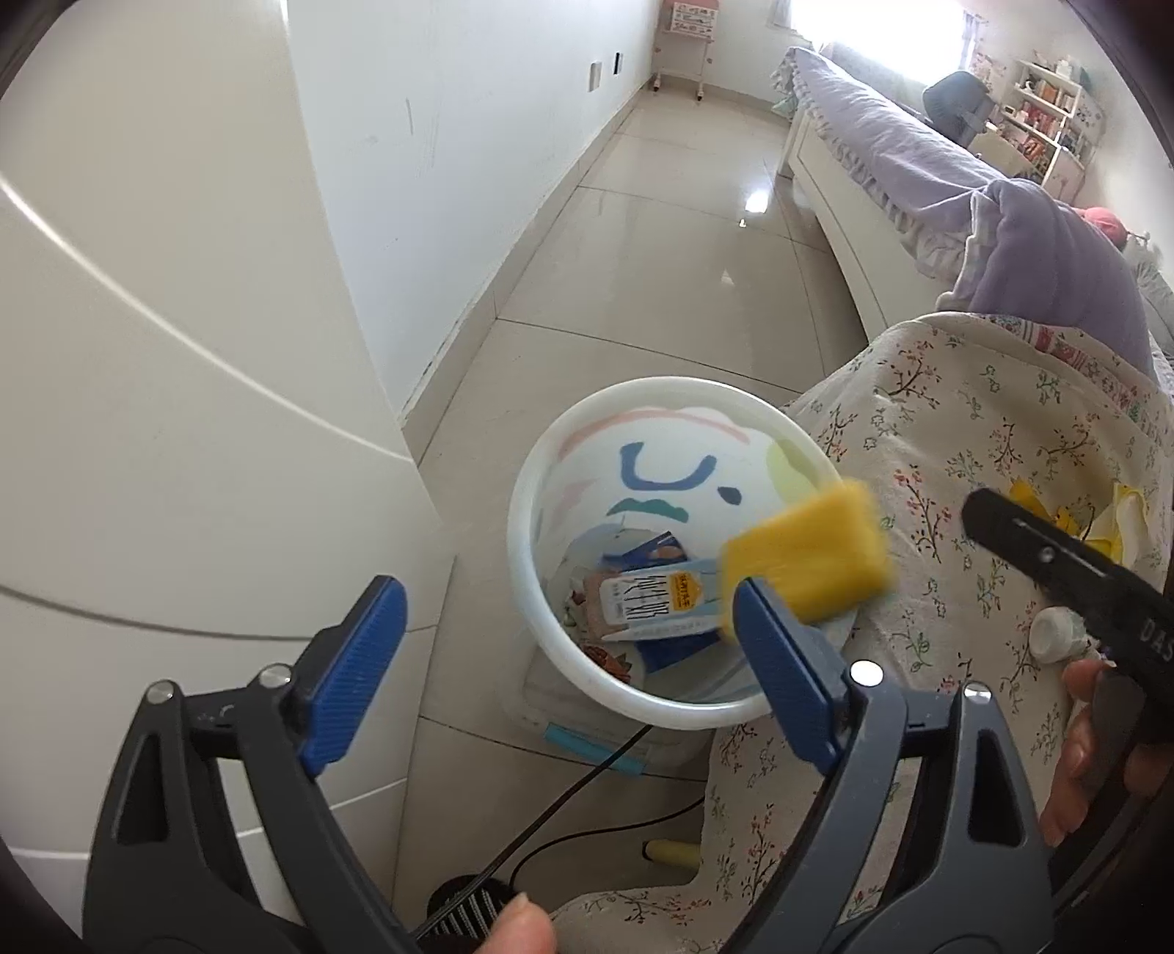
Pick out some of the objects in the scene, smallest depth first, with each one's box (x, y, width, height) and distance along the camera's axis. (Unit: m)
1. yellow sponge: [720, 481, 175, 157], 0.180 m
2. white trash bin: [507, 377, 333, 353], 0.304 m
3. white bed: [778, 109, 171, 232], 0.634 m

